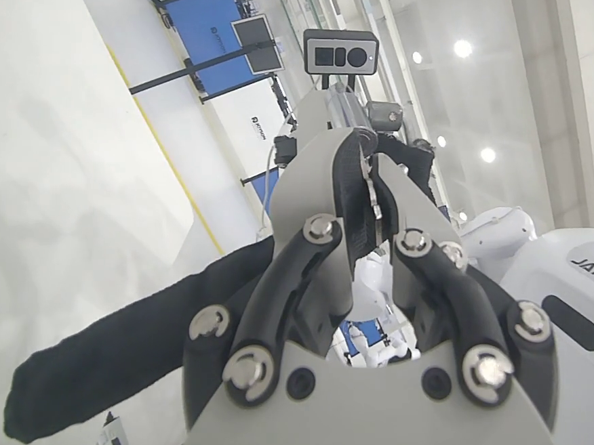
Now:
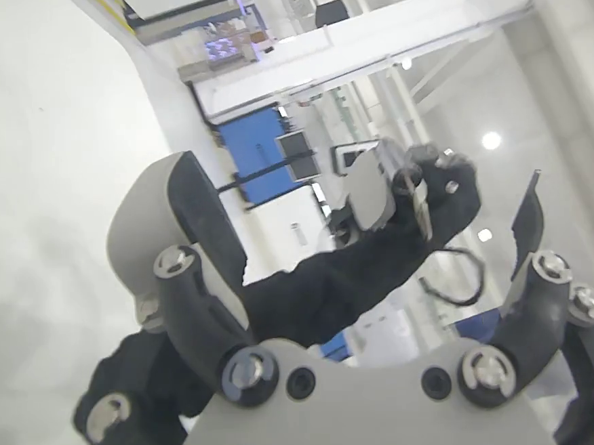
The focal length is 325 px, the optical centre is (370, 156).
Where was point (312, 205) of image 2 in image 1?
[272, 99]
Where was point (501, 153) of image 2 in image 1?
[470, 62]
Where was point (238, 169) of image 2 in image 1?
[189, 55]
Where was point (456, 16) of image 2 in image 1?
out of view
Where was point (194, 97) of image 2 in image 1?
out of view
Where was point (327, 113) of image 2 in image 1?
out of view
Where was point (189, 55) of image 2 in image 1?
out of view
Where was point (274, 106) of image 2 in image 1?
out of view
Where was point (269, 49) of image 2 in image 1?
out of view
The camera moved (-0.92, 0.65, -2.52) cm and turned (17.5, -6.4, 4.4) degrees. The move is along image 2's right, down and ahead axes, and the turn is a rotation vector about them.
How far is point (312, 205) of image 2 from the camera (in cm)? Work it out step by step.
Same point in image 1: (272, 99)
Lens distortion: small
With the camera's turn undone = (272, 99) rotated by (-17.5, 6.4, -4.4) degrees = (311, 205)
Parallax in x = 311 − 312 = -1 px, too small to triangulate
Depth by eye ≈ 470.3 cm
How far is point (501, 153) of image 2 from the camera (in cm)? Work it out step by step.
Same point in image 1: (470, 62)
Lens distortion: small
With the camera's turn undone = (470, 62) rotated by (-17.5, 6.4, -4.4) degrees = (502, 153)
Parallax in x = 502 − 501 = 1 px, too small to triangulate
Depth by eye ≈ 535.5 cm
